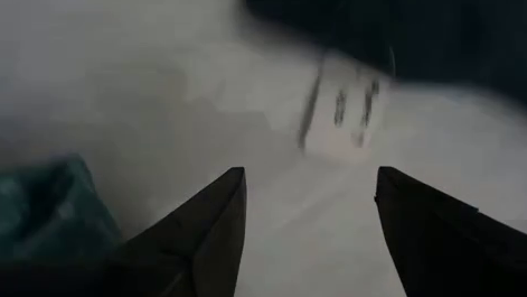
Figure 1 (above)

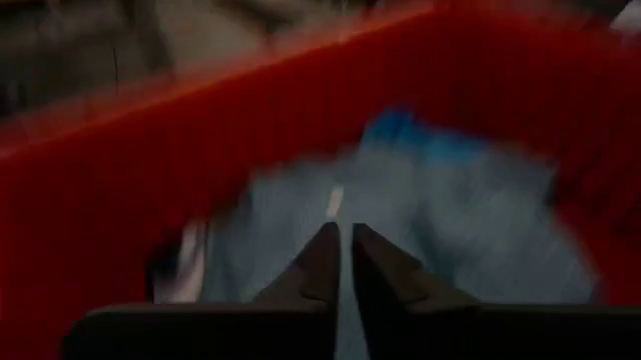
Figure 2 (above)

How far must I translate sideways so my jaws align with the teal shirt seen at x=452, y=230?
That's 0.092 meters to the right.
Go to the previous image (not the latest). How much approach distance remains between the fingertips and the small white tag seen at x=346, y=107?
Roughly 0.084 meters.
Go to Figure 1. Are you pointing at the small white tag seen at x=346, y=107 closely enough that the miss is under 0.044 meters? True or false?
True.
